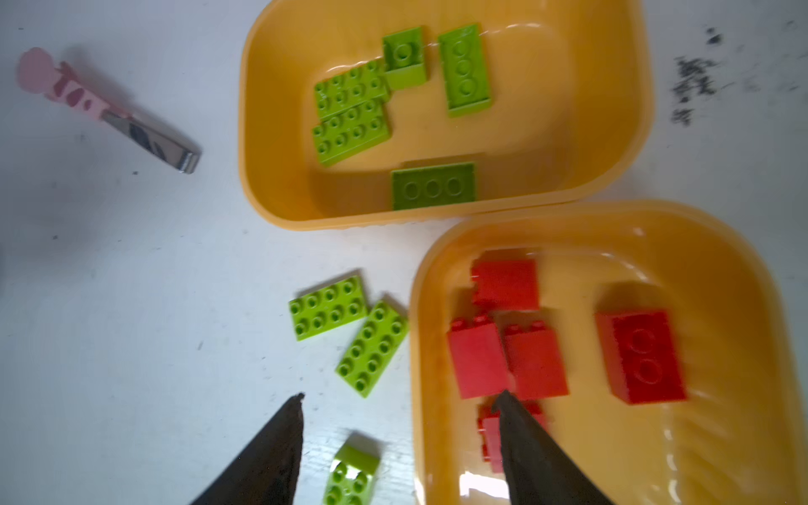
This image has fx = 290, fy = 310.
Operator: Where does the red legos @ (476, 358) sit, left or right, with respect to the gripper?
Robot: right
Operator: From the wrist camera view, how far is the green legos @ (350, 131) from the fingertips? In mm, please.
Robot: about 204 mm
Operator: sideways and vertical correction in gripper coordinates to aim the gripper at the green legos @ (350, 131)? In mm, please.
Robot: left: 41 mm / up: 62 mm
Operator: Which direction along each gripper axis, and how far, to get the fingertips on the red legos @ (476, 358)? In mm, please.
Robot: right: 48 mm / down: 51 mm / forward: 68 mm
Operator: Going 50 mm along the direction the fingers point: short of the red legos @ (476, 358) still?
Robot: yes
